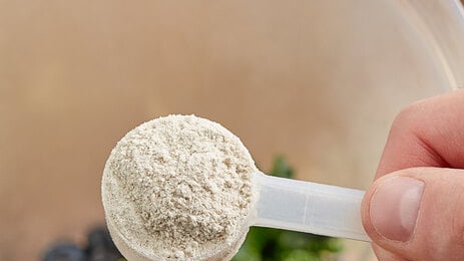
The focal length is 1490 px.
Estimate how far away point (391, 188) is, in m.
0.42
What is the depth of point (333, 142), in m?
0.58
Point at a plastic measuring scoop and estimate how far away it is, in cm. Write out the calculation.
Location: (257, 212)
Opposite edges: (102, 190), (359, 212)
Size in the image = sqrt((359 - 102)**2 + (212 - 190)**2) = 258 px
True size ~ 7.2 cm
Distance = focal length * true size / size in the image = 1490 * 7.2 / 258 = 41.6 cm
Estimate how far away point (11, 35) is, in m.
0.53
